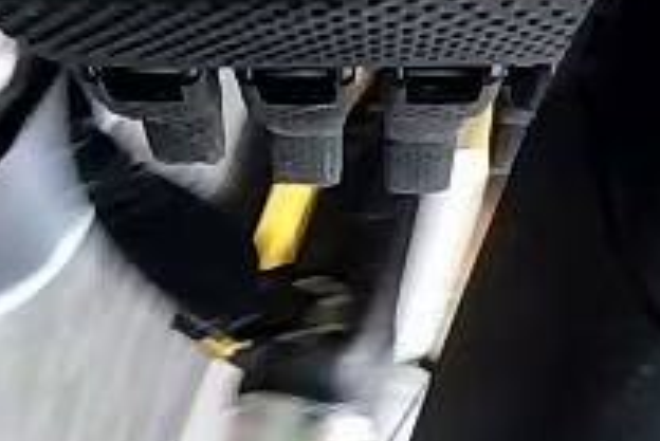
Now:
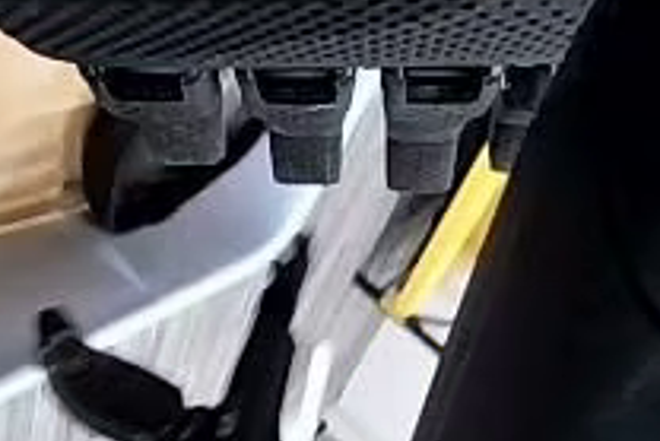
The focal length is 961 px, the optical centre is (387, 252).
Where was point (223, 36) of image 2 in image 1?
on the gripper
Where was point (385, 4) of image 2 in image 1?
on the gripper
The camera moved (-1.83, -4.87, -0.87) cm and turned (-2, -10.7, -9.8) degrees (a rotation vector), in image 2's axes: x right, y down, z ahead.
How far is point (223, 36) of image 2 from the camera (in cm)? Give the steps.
In image 1: it moves with the camera, so can't triangulate
Depth by eye ~ 9.0 cm
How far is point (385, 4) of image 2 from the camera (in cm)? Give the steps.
In image 1: it moves with the camera, so can't triangulate
Depth by eye ~ 8.1 cm
